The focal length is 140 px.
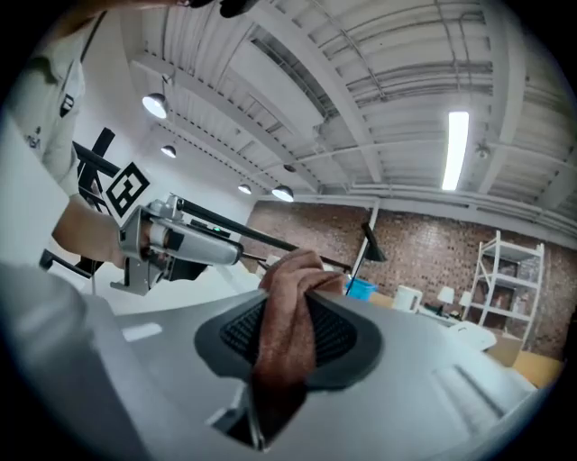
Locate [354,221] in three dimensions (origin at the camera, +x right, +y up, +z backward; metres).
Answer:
(1.528, 0.099, -3.008)

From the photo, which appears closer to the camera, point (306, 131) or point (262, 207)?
point (306, 131)

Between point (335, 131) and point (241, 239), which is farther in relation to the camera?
point (241, 239)

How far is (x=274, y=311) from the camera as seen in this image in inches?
3.78

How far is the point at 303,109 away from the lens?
156.2cm

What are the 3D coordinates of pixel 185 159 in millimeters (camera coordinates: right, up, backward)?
(-3963, 2489, -4107)

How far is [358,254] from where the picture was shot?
8.727ft

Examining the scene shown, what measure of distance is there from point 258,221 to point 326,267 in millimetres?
5566

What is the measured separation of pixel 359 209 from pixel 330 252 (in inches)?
49.25

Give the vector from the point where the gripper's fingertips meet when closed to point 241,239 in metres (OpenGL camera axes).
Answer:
(-2.407, -0.636, -6.402)

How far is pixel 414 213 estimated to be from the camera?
210.0 centimetres

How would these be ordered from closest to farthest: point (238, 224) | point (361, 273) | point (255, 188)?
point (238, 224), point (361, 273), point (255, 188)

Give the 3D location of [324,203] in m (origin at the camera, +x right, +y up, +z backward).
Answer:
(0.999, 0.620, -3.846)

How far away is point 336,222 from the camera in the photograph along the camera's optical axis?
3.332m

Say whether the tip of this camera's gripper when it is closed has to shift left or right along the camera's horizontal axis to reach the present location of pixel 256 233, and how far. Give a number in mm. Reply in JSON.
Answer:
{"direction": "left", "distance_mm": 281}

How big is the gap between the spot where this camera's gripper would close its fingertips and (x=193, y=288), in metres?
0.395

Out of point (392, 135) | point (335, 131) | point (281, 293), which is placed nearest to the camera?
point (281, 293)

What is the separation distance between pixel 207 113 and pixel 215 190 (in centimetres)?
308.8

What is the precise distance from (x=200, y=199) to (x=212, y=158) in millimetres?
1728

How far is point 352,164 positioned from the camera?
253.0cm

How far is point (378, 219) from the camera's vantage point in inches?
103.20

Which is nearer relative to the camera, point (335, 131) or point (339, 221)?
point (335, 131)

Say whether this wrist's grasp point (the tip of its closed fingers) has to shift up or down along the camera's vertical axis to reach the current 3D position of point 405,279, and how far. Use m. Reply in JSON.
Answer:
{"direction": "down", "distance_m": 0.900}

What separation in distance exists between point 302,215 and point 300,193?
89.8 cm

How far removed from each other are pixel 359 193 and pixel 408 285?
2134 millimetres

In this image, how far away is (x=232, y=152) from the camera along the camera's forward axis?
4.002 metres

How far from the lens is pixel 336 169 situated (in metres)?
2.838
